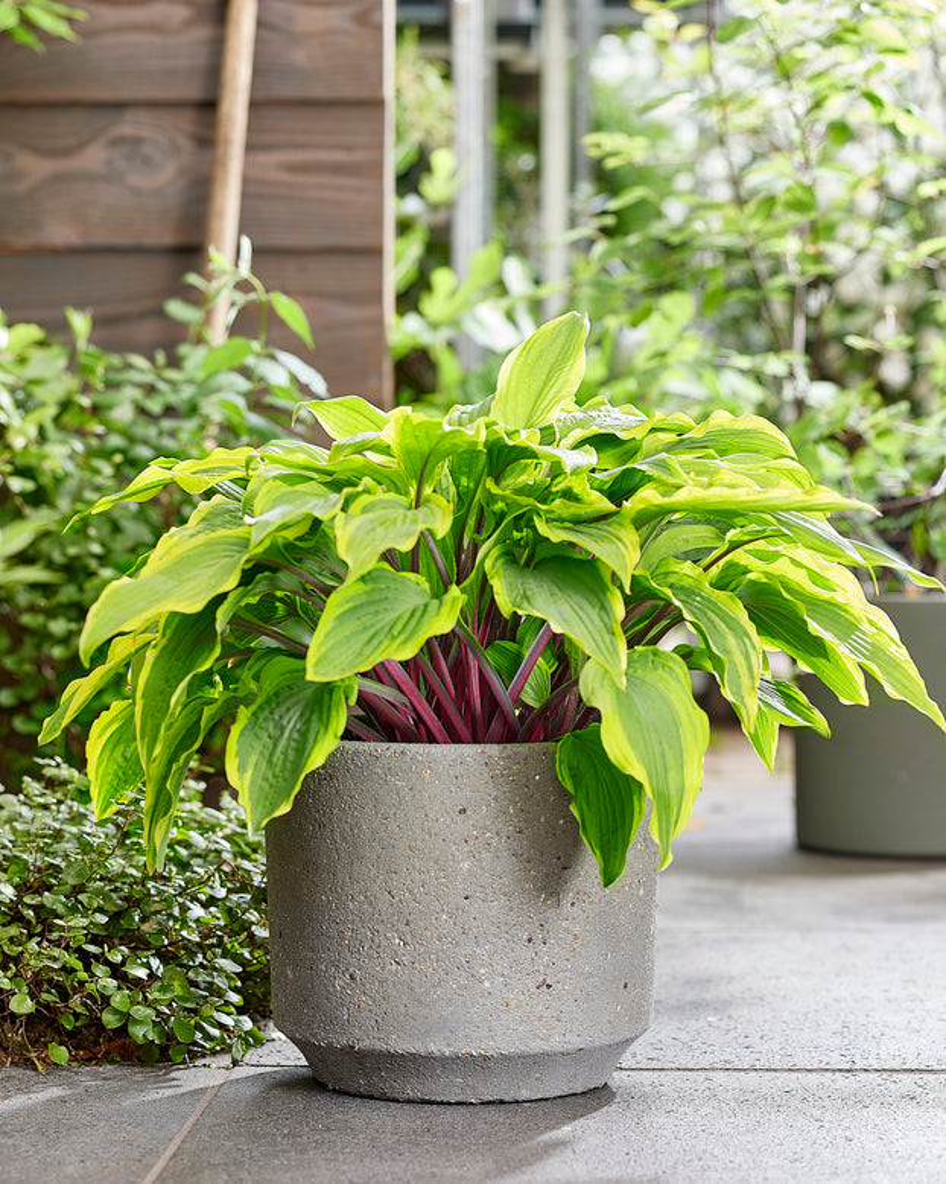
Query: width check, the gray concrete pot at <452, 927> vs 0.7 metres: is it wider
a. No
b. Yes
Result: a
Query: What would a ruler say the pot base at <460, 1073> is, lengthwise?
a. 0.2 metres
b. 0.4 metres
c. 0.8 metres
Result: a
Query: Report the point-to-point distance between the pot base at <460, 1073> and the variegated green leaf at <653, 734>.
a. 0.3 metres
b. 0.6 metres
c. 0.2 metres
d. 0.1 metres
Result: a
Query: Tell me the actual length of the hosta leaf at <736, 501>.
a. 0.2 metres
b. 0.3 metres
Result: a
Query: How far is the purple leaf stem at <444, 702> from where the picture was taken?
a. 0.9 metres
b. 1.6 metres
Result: b
